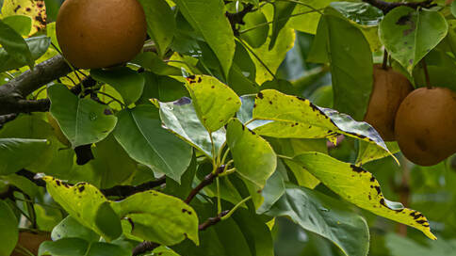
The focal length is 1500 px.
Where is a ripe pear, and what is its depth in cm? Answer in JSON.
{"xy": [101, 26], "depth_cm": 119.1}
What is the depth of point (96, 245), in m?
1.070
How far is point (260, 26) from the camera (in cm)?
139.3
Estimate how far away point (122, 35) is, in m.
1.201
